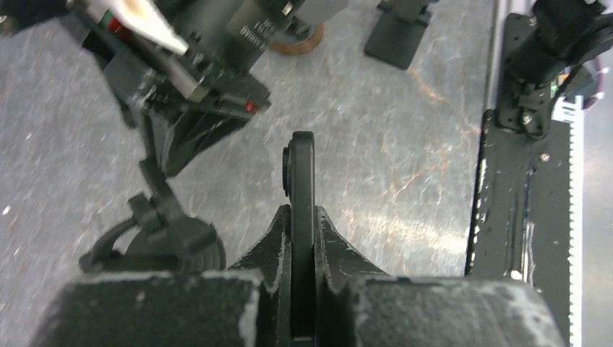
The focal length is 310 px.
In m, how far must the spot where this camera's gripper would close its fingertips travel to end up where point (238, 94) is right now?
0.074

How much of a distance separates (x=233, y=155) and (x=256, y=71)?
0.422 feet

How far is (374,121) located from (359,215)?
130mm

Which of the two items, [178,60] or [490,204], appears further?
[490,204]

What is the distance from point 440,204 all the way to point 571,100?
0.840 ft

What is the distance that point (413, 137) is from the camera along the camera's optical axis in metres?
0.416

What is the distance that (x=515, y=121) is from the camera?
41.8cm

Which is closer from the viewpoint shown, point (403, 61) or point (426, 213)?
point (426, 213)

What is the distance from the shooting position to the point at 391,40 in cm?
45.5

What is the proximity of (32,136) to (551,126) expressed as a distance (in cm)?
69.1

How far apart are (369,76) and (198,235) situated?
0.339 m

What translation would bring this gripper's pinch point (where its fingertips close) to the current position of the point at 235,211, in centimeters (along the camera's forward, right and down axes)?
(23.3, -9.1, 2.6)

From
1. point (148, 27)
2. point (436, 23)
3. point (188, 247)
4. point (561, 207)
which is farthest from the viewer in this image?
point (436, 23)

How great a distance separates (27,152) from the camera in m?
0.400

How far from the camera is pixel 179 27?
0.466 feet

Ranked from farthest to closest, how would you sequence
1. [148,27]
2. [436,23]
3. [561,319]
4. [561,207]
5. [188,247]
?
[436,23]
[561,207]
[561,319]
[188,247]
[148,27]

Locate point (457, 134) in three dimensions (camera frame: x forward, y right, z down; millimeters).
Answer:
(420, 197, -54)

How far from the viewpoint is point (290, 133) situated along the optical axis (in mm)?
415

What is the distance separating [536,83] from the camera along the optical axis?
42.1 centimetres

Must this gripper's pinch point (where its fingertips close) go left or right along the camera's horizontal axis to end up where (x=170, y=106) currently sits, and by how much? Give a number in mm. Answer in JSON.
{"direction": "left", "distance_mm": 69}

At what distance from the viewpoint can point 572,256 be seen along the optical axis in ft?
1.211

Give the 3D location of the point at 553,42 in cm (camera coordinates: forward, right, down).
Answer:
(35.4, 27.7, -15.1)

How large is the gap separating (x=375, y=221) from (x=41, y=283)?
391 mm

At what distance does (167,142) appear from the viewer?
19.4 cm

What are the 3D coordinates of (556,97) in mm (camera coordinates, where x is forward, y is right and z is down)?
(406, 321, -101)

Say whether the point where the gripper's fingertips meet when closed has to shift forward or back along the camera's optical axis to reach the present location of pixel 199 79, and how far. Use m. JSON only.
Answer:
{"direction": "back", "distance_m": 0.023}
